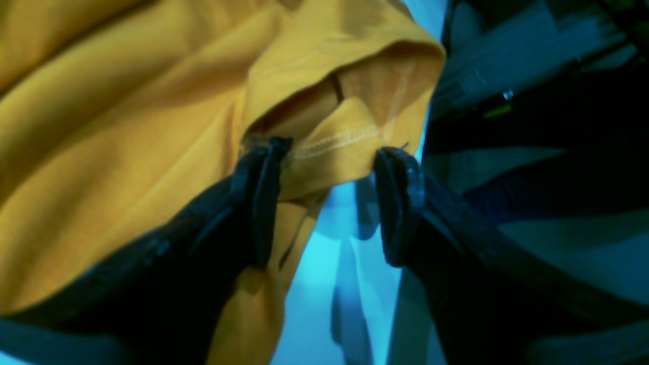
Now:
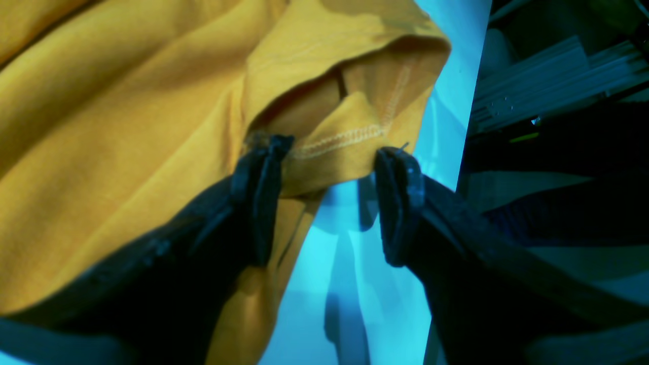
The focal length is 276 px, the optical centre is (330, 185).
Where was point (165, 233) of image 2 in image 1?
on the gripper
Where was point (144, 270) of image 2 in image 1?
on the gripper
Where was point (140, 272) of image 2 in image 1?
on the gripper
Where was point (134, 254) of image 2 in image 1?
on the gripper
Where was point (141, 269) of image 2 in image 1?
on the gripper
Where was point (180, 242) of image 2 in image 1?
on the gripper
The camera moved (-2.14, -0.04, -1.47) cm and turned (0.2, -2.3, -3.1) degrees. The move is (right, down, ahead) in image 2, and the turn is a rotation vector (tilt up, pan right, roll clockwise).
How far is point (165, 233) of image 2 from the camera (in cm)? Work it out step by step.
Match in image 1: it moves with the camera, so can't triangulate
Depth ~ 6.2 cm
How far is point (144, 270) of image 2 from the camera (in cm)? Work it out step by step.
Match in image 1: it moves with the camera, so can't triangulate
Depth ~ 5.5 cm
